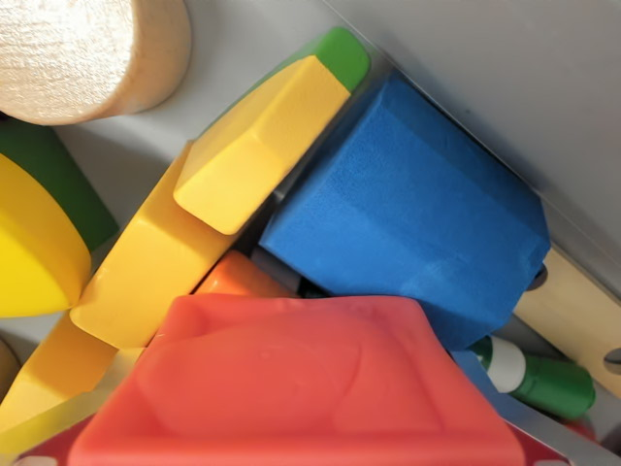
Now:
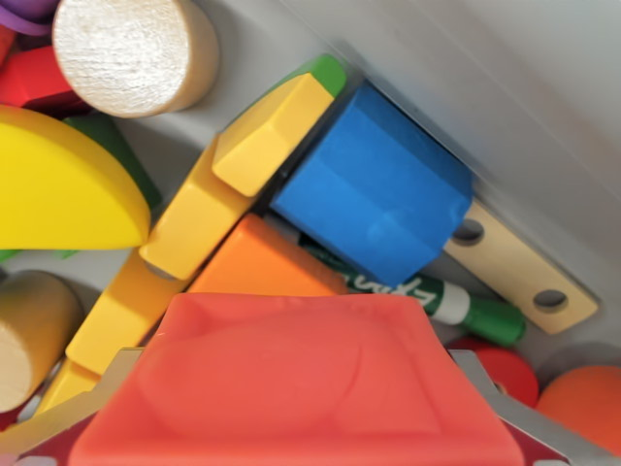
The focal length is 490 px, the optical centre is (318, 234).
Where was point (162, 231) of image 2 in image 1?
[101, 287]
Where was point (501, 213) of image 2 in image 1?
[569, 248]
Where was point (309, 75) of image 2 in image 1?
[313, 59]
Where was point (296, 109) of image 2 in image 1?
[294, 110]
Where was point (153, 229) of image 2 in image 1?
[89, 284]
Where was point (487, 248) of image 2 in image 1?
[549, 292]
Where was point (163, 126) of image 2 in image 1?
[121, 134]
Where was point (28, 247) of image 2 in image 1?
out of view
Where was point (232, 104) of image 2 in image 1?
[209, 104]
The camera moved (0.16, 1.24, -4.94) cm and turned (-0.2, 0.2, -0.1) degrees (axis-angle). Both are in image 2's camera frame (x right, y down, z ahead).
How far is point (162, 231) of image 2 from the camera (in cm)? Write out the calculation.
Same point in image 1: (101, 287)
Lens distortion: small
Without the rotation = (101, 287) rotated by (0.2, -0.2, 0.1) degrees = (99, 285)
Disparity in x = 99 - 162 = -63 px
Pixels from centre = 99 - 318 = -219 px
Depth = (focal length * move right - pixels from centre * move ahead) / disparity = (490 * 0.16 - (-219) * (-4.94)) / (-63) = (78.4 - 1081.86) / (-63) = -1003.46 / (-63) = 15.9 cm
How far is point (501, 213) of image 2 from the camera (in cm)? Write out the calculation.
Same point in image 1: (569, 248)
Lens distortion: small
Without the rotation = (569, 248) rotated by (0.2, -0.2, 0.1) degrees = (567, 247)
Disparity in x = 567 - 501 = 66 px
Pixels from centre = 567 - 318 = 249 px
Depth = (focal length * move right - pixels from centre * move ahead) / disparity = (490 * 0.16 - 249 * (-4.94)) / 66 = (78.4 - (-1230.06)) / 66 = 1308.46 / 66 = 19.8 cm
